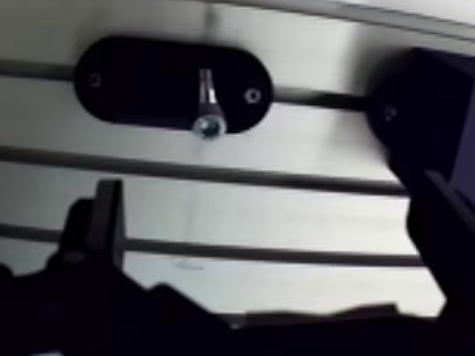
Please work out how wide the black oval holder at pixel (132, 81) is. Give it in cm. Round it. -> 5 centimeters
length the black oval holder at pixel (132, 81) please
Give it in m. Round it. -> 0.11 meters
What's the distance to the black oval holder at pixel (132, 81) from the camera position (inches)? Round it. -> 12 inches
